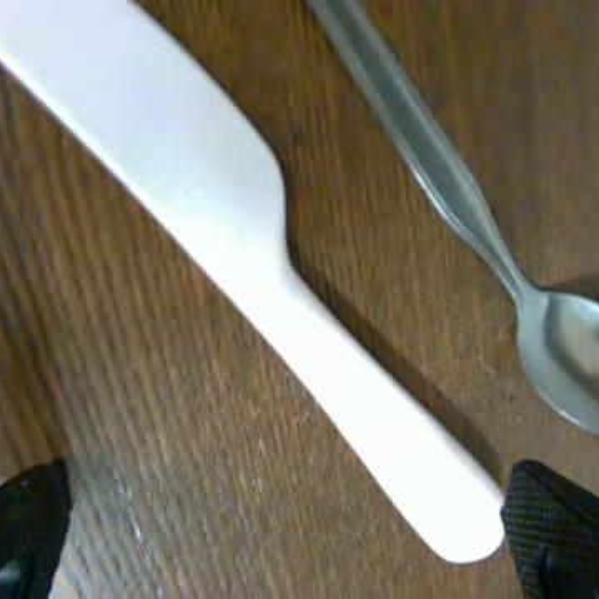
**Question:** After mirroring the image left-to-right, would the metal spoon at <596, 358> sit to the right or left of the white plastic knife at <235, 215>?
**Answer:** Left.

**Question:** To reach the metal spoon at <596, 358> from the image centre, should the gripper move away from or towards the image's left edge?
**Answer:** Away from.

